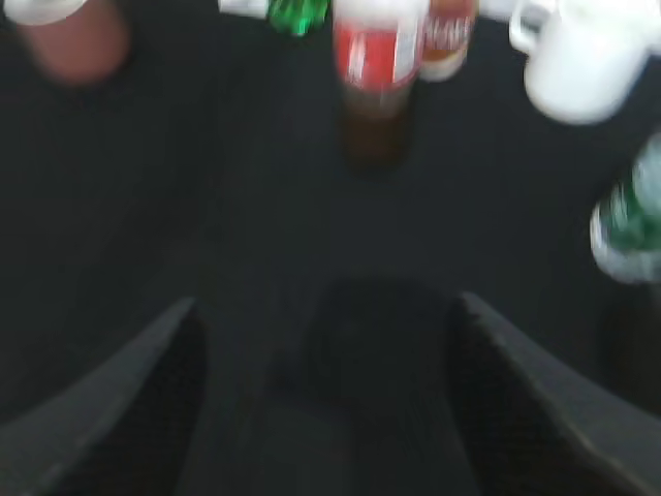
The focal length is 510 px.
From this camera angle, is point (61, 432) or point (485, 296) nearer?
point (61, 432)

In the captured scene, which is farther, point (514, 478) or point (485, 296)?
point (485, 296)

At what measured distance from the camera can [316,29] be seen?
0.441 m

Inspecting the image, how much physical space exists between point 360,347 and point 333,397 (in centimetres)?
3.4

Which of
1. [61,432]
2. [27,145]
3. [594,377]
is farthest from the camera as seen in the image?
[27,145]

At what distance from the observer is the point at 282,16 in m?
0.450

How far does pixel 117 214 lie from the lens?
1.210ft

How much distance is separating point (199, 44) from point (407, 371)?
0.325m

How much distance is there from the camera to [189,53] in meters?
0.439

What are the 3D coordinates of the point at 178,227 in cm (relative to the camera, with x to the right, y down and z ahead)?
(-11.0, -0.1, 36.0)

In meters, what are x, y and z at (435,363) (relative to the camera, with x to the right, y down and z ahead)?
(0.061, 0.080, 0.302)

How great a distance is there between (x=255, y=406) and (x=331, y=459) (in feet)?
0.172

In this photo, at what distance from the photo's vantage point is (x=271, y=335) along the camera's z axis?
0.317 meters

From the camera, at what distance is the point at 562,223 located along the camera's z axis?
0.342m

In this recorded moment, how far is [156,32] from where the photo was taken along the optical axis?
45.3 centimetres

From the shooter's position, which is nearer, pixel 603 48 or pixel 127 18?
pixel 603 48

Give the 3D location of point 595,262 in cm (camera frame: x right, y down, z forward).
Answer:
(16.8, 2.2, 32.7)

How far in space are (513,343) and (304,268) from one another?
0.824ft

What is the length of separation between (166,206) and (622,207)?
0.984 feet

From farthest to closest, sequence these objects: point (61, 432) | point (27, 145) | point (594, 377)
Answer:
point (27, 145), point (594, 377), point (61, 432)

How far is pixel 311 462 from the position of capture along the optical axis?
281 millimetres

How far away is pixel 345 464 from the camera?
280 mm

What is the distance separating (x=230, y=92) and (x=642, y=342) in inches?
13.24
